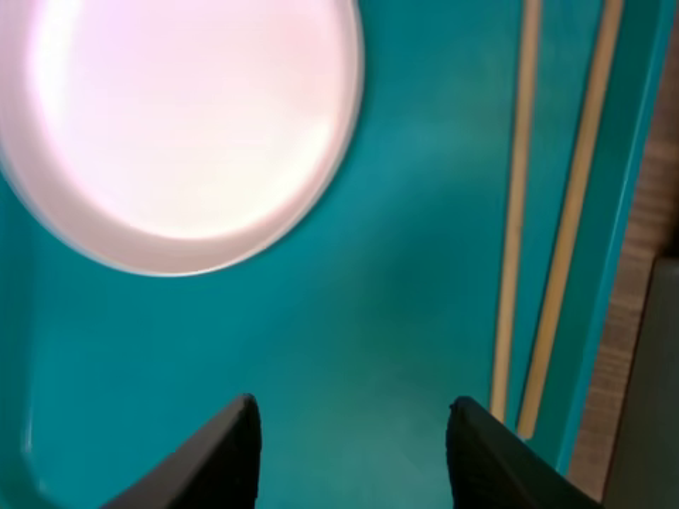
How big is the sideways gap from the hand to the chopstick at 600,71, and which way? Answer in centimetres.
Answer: Right by 10.0 cm
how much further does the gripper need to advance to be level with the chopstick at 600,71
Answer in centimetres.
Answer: About 12.9 cm
